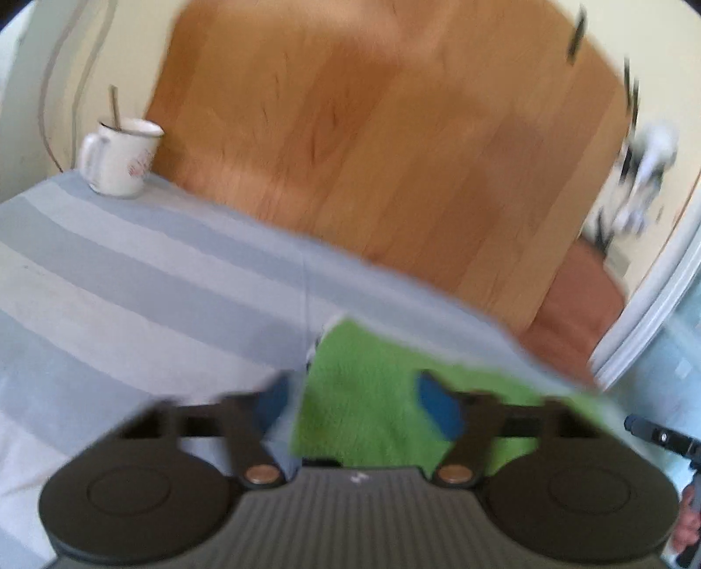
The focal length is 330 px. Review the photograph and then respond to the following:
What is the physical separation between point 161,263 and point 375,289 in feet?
0.866

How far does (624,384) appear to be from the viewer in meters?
0.600

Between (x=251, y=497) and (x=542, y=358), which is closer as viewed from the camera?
(x=251, y=497)

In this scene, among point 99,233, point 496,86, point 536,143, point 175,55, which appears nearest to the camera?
point 99,233

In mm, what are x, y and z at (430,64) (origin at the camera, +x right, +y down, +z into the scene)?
(94, -303, 335)

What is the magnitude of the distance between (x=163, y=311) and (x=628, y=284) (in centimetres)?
89.1

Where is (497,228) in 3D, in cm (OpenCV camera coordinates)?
(22.4, -11.3, 48.6)

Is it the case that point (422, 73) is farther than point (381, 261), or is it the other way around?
point (381, 261)

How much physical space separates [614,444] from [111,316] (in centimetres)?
26.2

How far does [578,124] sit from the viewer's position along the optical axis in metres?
0.390

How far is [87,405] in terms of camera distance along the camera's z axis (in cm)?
12.2

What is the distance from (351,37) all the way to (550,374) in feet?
1.936

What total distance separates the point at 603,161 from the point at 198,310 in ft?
2.138

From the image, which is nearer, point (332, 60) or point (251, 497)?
point (251, 497)

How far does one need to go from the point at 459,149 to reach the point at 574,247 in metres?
0.304

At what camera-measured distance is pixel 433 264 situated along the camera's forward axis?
1.670 ft

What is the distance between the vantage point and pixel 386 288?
44.9 cm

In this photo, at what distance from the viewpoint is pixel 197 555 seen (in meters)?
0.034

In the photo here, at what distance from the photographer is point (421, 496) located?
52 mm

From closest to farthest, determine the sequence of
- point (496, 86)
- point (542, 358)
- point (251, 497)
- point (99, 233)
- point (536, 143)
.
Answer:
point (251, 497) → point (99, 233) → point (496, 86) → point (536, 143) → point (542, 358)

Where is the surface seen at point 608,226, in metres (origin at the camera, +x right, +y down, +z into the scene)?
(0.504, -0.144, 0.503)

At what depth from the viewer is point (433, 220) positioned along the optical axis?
0.470 metres

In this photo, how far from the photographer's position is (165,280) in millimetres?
234
